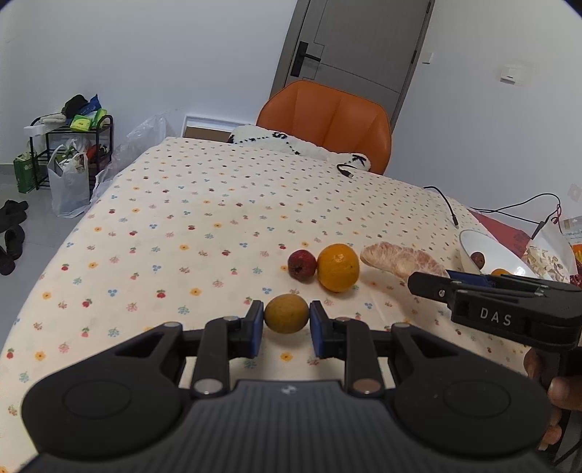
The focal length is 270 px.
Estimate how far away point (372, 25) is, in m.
1.251
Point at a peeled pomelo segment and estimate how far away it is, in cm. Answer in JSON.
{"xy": [397, 260], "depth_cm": 21.8}
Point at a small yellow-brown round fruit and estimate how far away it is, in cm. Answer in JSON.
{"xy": [286, 311], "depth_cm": 14.8}
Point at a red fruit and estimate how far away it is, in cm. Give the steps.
Location: (302, 263)
Opposite edges: (288, 258), (315, 271)
Size in the image = √((315 - 288)² + (271 - 258)²) = 30 px
Actual size ≈ 2.5 cm
Distance from the camera = focal length × actual size / size in the image = 270 × 2.5 / 30 = 22.5 cm
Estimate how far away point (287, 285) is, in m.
0.222
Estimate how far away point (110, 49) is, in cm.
108.3
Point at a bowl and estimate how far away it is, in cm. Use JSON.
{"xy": [498, 257], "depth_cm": 35.1}
